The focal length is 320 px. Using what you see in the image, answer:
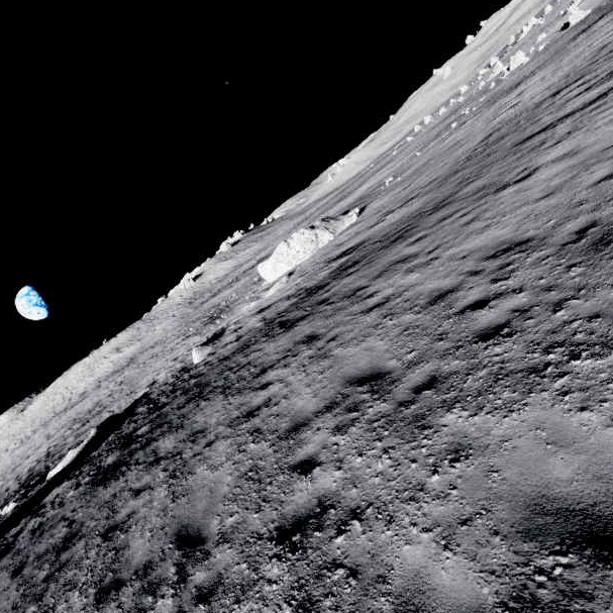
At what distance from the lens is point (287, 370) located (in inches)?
357

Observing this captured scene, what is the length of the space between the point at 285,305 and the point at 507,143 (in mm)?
12373

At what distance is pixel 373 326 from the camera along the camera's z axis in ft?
26.0

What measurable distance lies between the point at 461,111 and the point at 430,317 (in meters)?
45.1

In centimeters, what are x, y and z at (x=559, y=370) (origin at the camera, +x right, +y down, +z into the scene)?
(292, 74, 366)

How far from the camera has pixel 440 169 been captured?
19.8 meters

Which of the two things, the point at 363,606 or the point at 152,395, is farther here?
the point at 152,395

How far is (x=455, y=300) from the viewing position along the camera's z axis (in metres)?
6.49

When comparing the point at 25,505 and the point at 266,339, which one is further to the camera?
the point at 25,505

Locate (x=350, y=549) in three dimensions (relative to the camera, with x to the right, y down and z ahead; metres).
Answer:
(0.49, 2.69, 3.51)

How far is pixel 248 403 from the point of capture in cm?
882

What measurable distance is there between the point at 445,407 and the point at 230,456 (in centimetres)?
480

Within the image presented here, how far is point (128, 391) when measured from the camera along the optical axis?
29558 millimetres

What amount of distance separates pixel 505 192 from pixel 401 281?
431 centimetres

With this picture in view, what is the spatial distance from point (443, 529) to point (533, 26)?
84003 mm

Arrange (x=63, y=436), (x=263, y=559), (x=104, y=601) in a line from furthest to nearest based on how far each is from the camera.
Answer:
(x=63, y=436)
(x=104, y=601)
(x=263, y=559)

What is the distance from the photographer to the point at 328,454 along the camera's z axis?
5065mm

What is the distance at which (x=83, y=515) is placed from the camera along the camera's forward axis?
9.39m

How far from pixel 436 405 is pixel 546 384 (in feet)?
4.38

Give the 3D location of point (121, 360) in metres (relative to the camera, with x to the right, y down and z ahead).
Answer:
(-35.44, 10.33, 62.56)

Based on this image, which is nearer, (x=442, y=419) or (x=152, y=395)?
(x=442, y=419)

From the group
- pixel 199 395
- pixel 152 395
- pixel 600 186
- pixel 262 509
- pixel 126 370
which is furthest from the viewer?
pixel 126 370

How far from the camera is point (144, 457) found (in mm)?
10312
